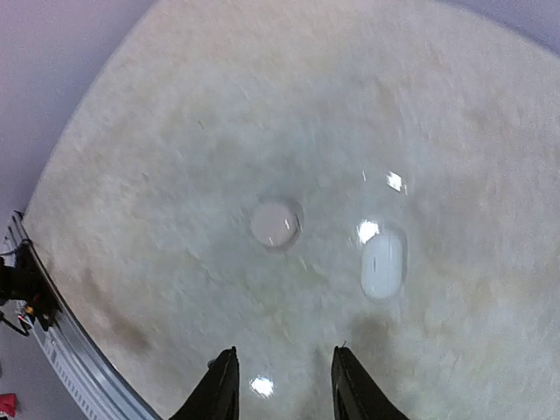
Is the surface at (485,112) nearer the camera than the surface at (505,301), or is it the reverse?
surface at (505,301)
The surface at (389,239) and the surface at (33,276): which of them is farther from the lens?
surface at (33,276)
Is the surface at (419,74) nearer the camera than the surface at (61,253) is?
Yes.
Based on this photo, what's the distance between the surface at (33,276) and the surface at (419,74)? Use cm.
69.5
What's the distance from my viewpoint to the surface at (363,397)? Use cm.
6.2
